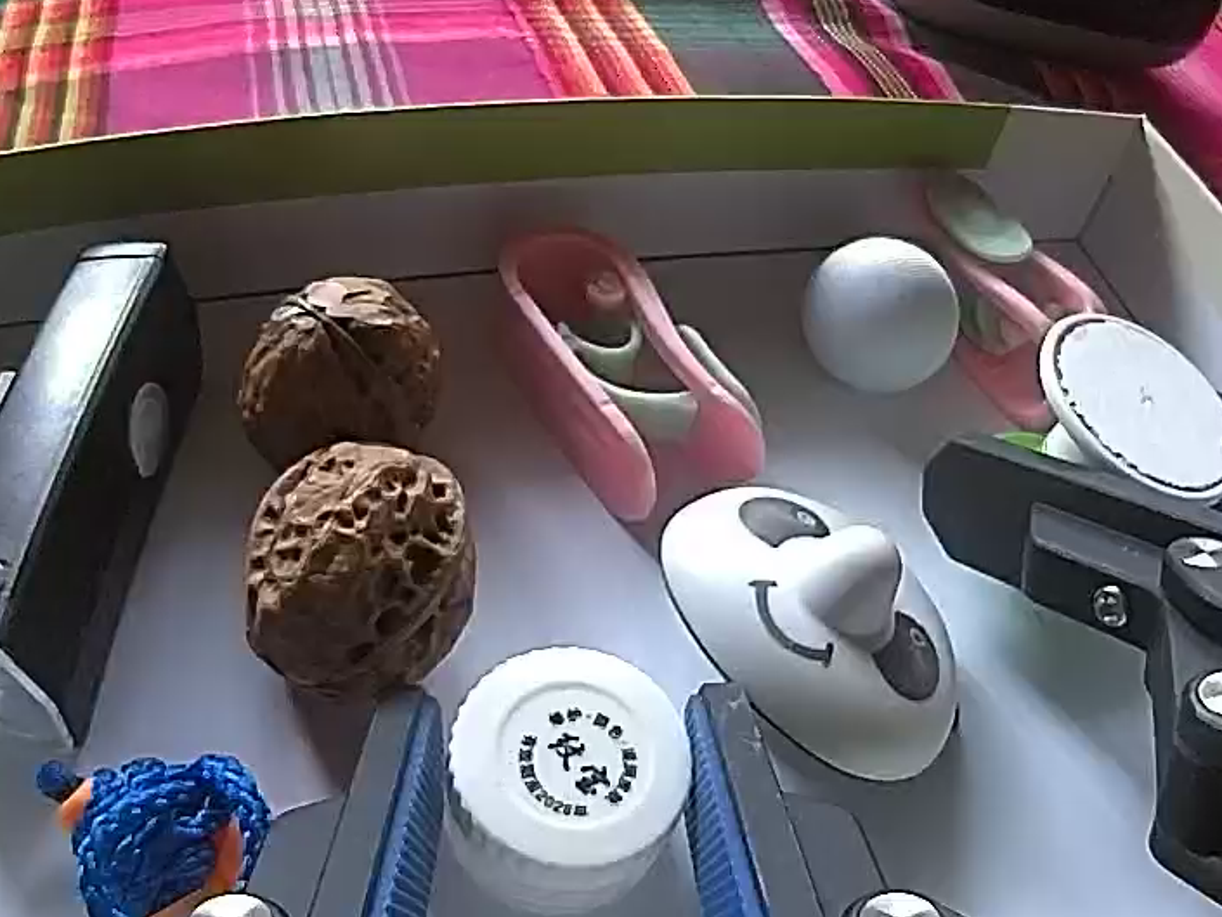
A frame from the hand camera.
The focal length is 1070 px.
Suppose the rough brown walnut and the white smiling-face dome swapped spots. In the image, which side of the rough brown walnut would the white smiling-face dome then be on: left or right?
Left.
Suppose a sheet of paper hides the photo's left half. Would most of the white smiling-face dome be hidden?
No.
